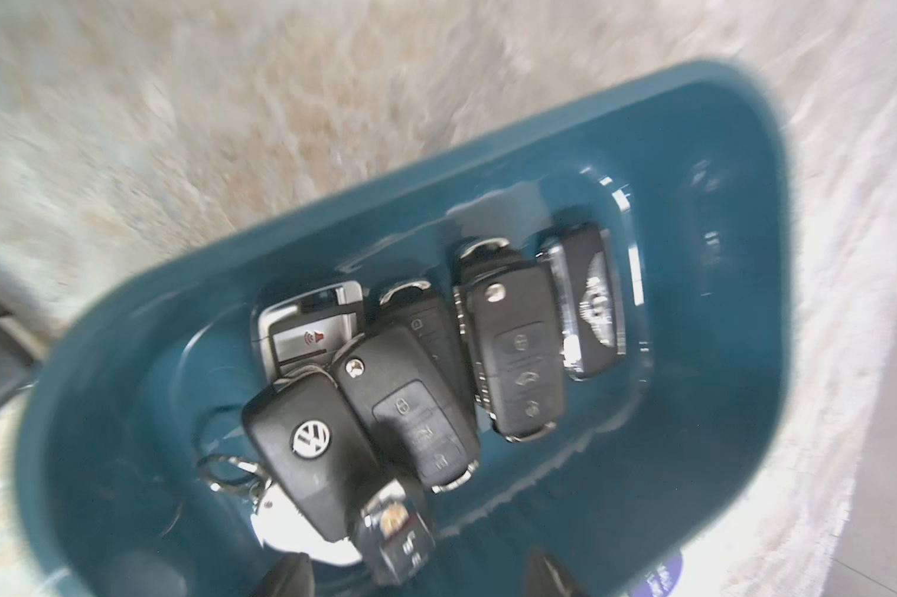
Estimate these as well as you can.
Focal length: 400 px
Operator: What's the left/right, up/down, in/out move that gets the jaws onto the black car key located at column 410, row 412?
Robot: Getting the fingertips onto the black car key located at column 410, row 412 requires moving 0 in left, 0 in up and 2 in forward.
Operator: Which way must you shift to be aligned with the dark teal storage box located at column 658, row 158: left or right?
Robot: Aligning the TCP with the dark teal storage box requires a shift to the right.
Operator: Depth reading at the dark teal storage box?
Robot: The scene depth at the dark teal storage box is 6 in.
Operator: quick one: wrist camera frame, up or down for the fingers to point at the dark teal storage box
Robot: In the gripper's camera frame, the direction toward the dark teal storage box is up.
